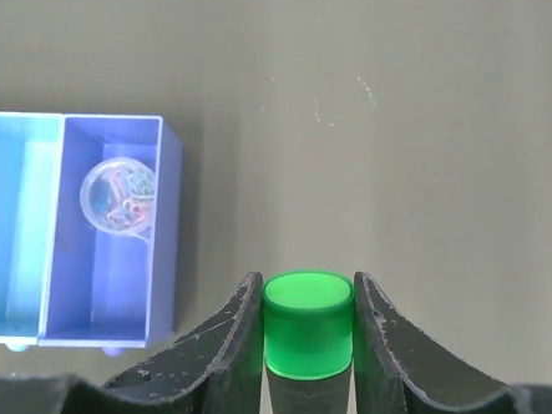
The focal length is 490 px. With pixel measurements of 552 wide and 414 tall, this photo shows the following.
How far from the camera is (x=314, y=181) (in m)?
0.425

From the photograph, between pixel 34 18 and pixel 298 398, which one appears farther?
pixel 34 18

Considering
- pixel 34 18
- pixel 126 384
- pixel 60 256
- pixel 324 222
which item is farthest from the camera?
pixel 34 18

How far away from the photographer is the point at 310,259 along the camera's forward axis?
0.414m

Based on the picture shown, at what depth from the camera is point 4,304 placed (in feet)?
1.408

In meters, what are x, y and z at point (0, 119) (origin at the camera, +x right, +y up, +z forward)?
(-0.208, 0.067, 0.391)

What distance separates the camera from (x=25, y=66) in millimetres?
470

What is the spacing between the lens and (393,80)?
43.1cm

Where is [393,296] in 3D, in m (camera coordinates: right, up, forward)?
(0.099, -0.075, 0.401)

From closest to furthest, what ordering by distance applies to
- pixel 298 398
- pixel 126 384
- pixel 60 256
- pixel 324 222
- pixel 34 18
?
pixel 126 384, pixel 298 398, pixel 60 256, pixel 324 222, pixel 34 18

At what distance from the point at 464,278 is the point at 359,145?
14.5 centimetres

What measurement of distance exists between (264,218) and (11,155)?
22.1 cm

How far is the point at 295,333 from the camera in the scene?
0.430 feet

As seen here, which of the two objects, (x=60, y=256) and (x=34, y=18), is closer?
(x=60, y=256)

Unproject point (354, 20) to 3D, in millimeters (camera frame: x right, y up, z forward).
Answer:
(72, 170, 444)

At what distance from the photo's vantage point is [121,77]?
18.07 inches

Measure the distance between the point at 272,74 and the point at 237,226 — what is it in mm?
140

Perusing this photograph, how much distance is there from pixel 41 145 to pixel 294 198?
22.9 cm

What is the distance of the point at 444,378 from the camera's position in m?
0.071

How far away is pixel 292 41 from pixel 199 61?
8.6 cm

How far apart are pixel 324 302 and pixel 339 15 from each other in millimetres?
377

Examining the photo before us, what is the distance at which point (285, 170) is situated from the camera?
429 mm

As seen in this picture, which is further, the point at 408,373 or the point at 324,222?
the point at 324,222
